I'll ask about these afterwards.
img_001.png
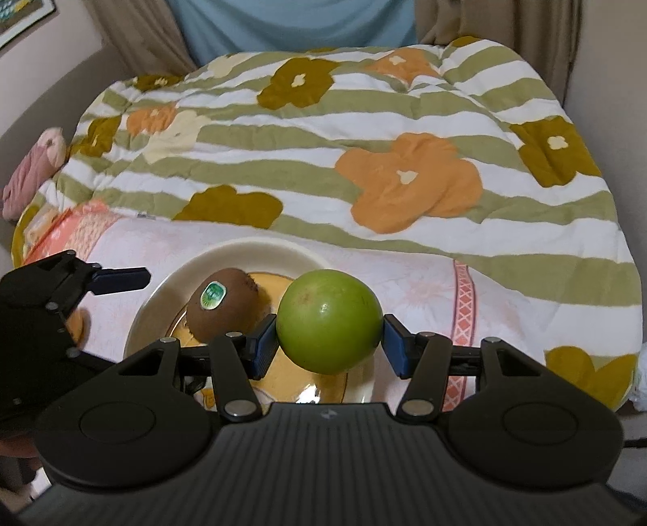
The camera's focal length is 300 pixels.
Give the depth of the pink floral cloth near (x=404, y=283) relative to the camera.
Approx. 9.2 inches
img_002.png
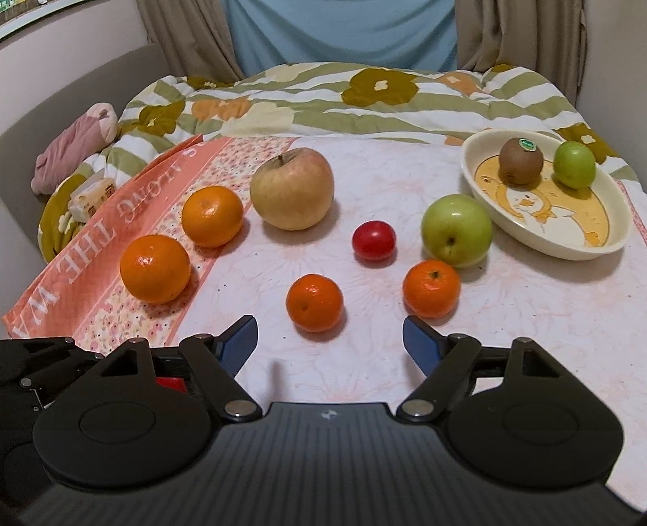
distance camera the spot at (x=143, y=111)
Approx. 38.6 inches
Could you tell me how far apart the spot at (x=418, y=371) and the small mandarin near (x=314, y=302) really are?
Approx. 3.1 inches
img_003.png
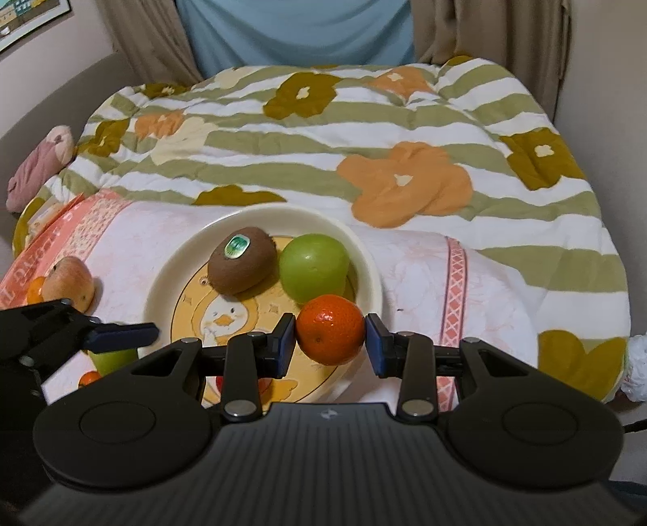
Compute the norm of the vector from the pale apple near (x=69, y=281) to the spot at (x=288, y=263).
Approx. 10.1 inches
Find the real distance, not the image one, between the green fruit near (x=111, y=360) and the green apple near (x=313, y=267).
Approx. 7.2 inches
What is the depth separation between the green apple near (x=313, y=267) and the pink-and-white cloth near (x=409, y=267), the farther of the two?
Approx. 1.7 inches
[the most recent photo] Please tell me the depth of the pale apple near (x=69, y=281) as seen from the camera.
Approx. 9.4 inches
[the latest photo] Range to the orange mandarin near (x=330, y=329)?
Approx. 5.0 inches
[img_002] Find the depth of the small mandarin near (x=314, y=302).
Approx. 7.2 inches
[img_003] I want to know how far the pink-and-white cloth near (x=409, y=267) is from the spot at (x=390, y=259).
Approx. 0.7 inches
